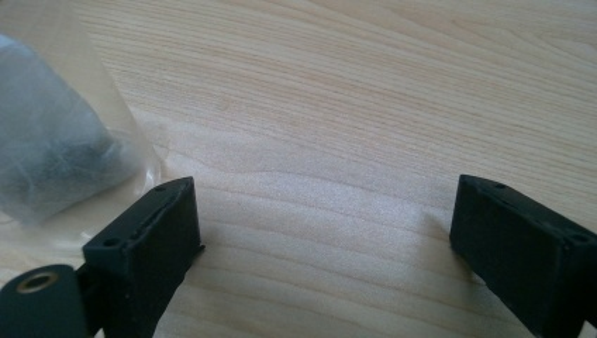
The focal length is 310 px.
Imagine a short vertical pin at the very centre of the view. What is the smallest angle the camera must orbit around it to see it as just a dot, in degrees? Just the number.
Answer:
28
